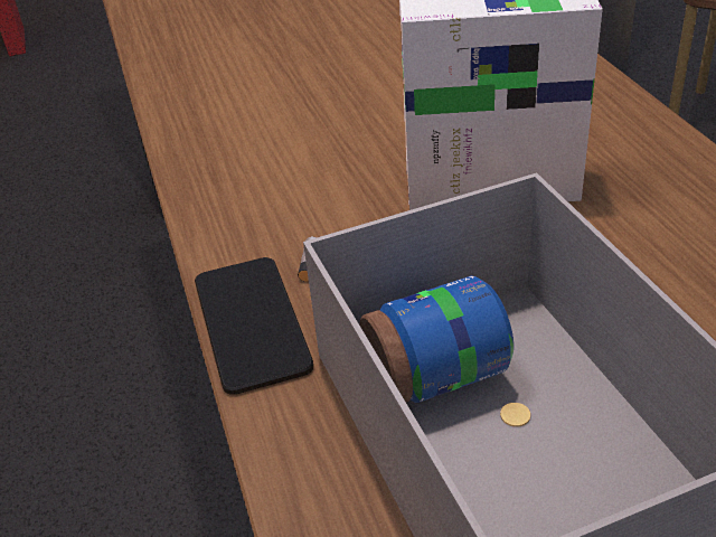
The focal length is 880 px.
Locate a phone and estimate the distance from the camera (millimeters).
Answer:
(252, 326), 755 millimeters

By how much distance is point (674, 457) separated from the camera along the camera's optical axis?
2.049ft

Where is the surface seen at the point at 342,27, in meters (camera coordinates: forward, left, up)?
(1.234, 0.021, 0.339)

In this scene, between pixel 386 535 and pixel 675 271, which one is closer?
pixel 386 535

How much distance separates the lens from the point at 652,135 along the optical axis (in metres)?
0.959

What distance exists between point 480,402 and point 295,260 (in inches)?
9.71

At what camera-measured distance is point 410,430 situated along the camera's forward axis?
520mm

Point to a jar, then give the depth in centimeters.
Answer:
[441, 338], 63.6 centimeters

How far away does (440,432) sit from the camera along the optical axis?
65.7 cm

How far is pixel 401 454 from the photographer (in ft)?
1.837

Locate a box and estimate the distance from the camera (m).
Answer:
(497, 93), 0.799 m

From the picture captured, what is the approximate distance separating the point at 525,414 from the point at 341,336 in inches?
6.13

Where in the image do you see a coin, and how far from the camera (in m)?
(515, 414), 0.663 m

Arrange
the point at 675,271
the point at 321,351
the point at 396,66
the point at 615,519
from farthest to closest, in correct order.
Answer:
the point at 396,66 > the point at 675,271 > the point at 321,351 > the point at 615,519

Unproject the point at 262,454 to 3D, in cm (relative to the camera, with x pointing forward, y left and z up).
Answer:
(65.6, 7.2, -14.0)

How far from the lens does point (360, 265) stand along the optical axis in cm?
68.8

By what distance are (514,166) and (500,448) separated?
31.3 cm

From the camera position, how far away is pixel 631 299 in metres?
0.619

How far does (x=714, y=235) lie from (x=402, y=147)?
1.120 feet

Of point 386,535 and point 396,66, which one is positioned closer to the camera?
point 386,535

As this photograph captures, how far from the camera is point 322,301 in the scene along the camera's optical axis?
0.653 metres
